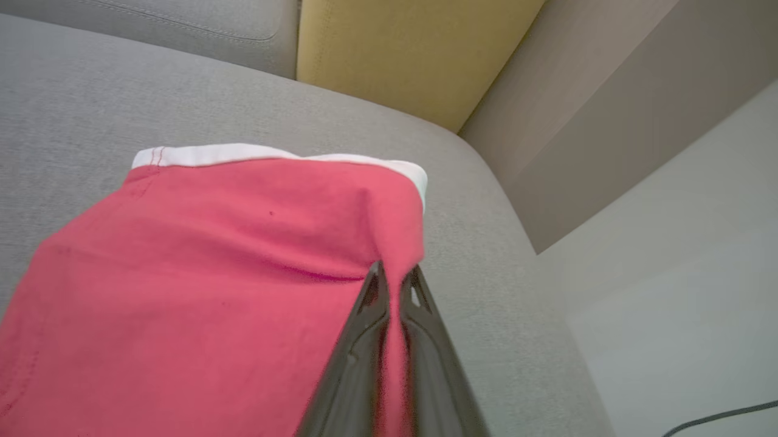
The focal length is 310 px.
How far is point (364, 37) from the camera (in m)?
0.400
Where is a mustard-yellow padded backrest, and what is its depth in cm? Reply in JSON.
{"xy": [406, 53], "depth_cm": 41.8}
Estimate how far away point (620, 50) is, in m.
0.310
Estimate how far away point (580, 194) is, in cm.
48.7
